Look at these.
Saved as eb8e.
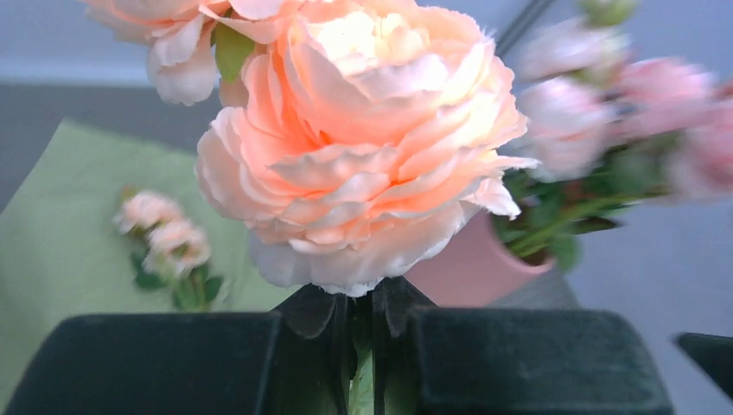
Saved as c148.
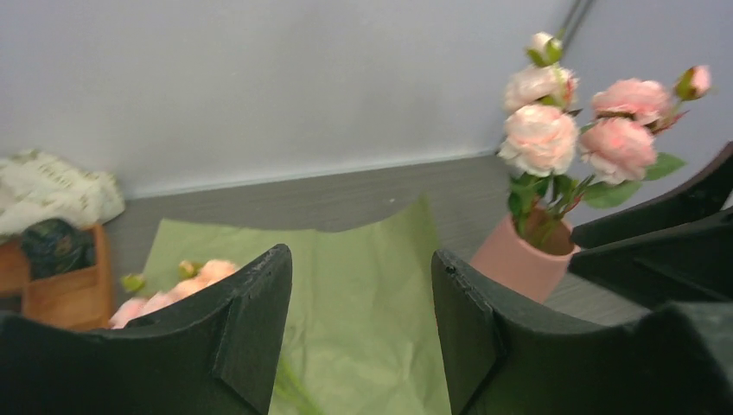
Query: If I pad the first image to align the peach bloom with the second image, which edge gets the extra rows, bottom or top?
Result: bottom
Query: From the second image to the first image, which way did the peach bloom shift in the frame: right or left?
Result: left
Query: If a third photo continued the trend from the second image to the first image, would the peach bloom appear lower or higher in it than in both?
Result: lower
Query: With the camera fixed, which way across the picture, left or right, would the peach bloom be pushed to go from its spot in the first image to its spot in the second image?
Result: right
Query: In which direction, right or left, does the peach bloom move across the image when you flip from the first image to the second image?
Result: right
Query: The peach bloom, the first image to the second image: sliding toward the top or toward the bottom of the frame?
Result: toward the top
